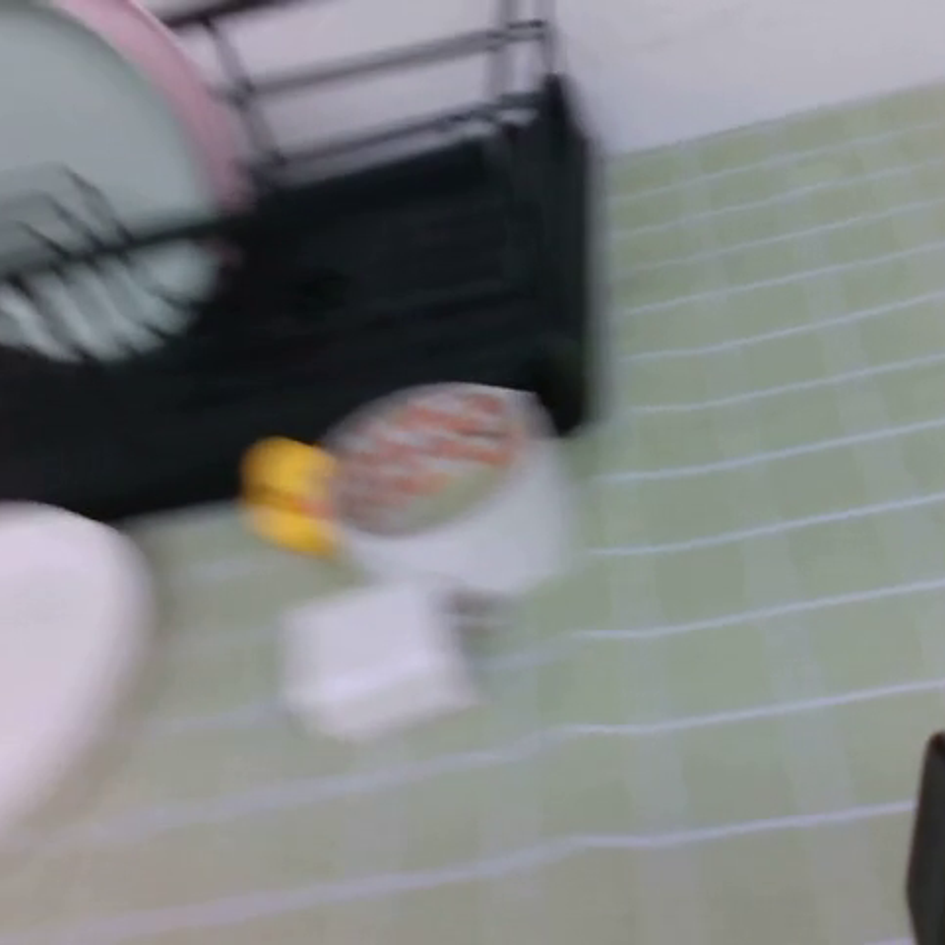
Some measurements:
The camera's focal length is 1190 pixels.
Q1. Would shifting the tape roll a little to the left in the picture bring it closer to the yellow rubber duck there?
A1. Yes.

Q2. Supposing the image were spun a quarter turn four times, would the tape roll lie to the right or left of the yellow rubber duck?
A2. Right.

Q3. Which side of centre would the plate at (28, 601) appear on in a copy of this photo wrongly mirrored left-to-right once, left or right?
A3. Right.

